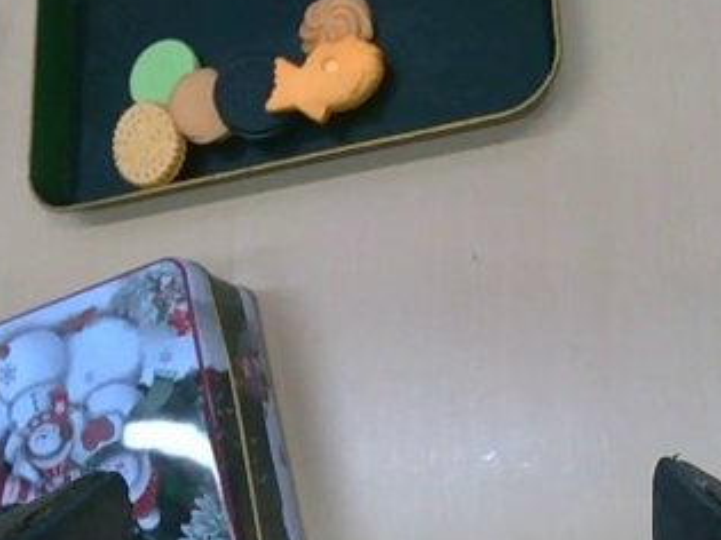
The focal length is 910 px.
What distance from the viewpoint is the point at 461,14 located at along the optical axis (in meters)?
0.484

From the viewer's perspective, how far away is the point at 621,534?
37.8 cm

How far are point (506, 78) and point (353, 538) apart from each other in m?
0.240

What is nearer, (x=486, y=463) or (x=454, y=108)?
(x=486, y=463)

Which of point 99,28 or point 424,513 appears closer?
point 424,513

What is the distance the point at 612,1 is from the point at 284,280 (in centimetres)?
21.6

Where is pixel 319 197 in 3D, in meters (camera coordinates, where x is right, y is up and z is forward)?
(-0.021, 0.037, 0.490)

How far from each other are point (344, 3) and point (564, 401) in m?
0.246

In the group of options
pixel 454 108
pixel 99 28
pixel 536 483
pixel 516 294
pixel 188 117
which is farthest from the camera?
pixel 99 28

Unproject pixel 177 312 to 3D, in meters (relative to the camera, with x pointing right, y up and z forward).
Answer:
(-0.084, -0.020, 0.425)

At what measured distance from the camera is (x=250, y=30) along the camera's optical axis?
53.7 cm

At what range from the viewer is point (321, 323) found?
468 mm

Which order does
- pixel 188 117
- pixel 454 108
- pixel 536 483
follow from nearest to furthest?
pixel 536 483 < pixel 454 108 < pixel 188 117

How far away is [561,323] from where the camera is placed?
0.417 meters

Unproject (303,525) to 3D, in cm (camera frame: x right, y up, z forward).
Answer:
(-2.8, -12.6, 43.8)

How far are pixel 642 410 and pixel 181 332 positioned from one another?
0.211 metres

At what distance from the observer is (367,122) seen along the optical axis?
1.603 feet

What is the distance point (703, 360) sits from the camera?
0.386 m

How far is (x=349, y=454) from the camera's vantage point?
0.441m

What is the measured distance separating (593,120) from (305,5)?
0.182m

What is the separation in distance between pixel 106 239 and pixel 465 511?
269mm

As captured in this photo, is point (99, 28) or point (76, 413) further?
point (99, 28)

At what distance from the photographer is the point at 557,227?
43.1 cm
